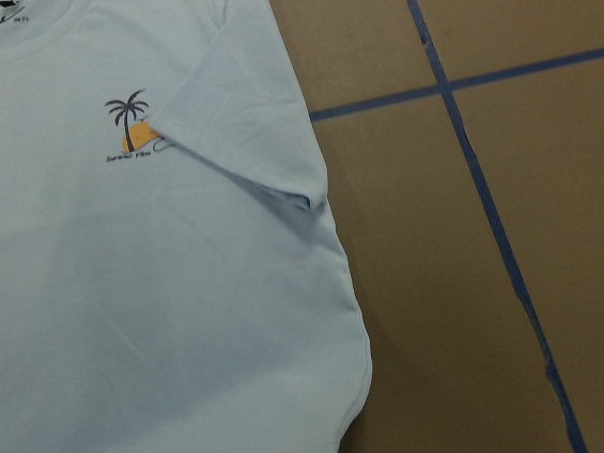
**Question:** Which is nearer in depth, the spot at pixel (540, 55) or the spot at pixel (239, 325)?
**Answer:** The spot at pixel (239, 325).

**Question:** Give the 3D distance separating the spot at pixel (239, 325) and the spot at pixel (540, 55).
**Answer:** 37.0 cm.

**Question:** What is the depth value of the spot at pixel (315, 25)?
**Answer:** 48.5 cm.

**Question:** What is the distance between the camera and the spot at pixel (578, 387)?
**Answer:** 37.0 cm.

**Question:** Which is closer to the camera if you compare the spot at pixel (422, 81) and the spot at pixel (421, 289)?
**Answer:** The spot at pixel (421, 289).

